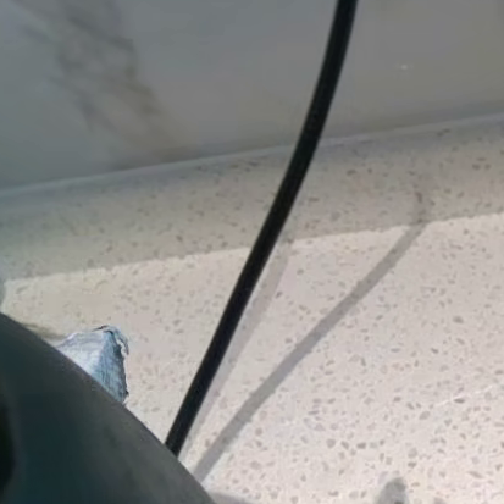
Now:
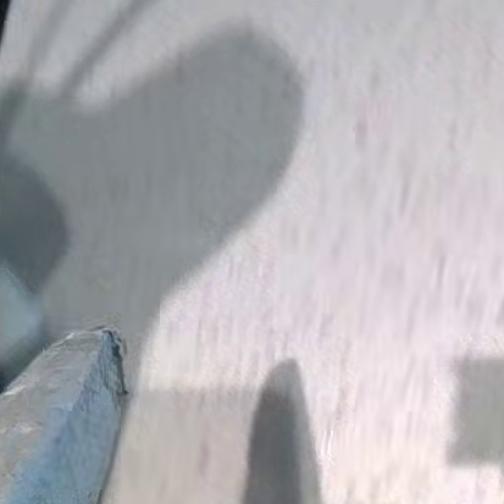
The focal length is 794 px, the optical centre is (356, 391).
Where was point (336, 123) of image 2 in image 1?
[384, 475]
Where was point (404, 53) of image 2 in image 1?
[442, 418]
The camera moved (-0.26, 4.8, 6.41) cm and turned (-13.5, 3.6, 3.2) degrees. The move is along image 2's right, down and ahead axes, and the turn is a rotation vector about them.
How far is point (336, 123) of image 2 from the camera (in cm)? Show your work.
Match in image 1: (384, 475)
Lens distortion: small
With the camera's turn undone = (384, 475) rotated by (13.5, -3.6, -3.2) degrees = (333, 287)
Disparity in y = 287 − 123 = 164 px
Pixels from centre = 287 − 391 = -104 px
Depth = (focal length × move down − pixels from centre × move ahead) / disparity = (794 × 4.8 − (-104) × 6.41) / 164 = (3811.2 − (-666.64)) / 164 = 4477.84 / 164 = 27.3 cm
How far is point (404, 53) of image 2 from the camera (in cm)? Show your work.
Match in image 1: (442, 418)
Lens distortion: small
With the camera's turn undone = (442, 418) rotated by (13.5, -3.6, -3.2) degrees = (389, 225)
Disparity in y = 225 − 53 = 172 px
Pixels from centre = 225 − 391 = -166 px
Depth = (focal length × move down − pixels from centre × move ahead) / disparity = (794 × 4.8 − (-166) × 6.41) / 172 = (3811.2 − (-1064.06)) / 172 = 4875.26 / 172 = 28.3 cm
